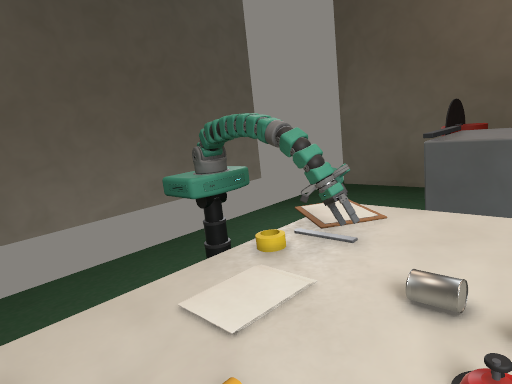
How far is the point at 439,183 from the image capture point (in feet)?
6.863

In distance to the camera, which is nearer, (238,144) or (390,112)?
(390,112)

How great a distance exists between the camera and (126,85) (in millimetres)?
5581

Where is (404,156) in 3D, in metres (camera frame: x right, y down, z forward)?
(2.259, -0.540, 5.334)

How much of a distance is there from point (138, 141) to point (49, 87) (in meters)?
1.446

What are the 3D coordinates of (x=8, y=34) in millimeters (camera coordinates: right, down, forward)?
(-3157, -2009, 4473)

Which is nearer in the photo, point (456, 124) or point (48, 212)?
point (456, 124)

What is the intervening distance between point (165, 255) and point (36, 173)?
102.15 inches

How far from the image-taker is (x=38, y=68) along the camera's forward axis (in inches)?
186.04

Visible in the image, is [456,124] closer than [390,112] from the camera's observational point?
Yes

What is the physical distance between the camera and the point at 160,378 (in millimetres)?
603

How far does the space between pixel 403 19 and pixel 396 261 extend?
16.585 feet

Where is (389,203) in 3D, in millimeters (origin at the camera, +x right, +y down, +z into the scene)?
(1728, 149, 4540)

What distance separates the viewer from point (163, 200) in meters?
6.165

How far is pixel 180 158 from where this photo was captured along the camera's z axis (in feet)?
20.850

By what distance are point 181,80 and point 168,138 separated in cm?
108.0

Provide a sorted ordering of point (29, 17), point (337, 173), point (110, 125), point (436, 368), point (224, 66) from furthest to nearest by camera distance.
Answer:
point (224, 66)
point (110, 125)
point (29, 17)
point (337, 173)
point (436, 368)

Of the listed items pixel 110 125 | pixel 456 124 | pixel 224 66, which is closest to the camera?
pixel 456 124

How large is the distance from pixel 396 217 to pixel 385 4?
4.845m

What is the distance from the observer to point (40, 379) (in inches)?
25.00

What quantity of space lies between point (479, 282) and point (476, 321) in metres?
0.173

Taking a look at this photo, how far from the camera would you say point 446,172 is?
205.2 cm

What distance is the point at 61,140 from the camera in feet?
16.318
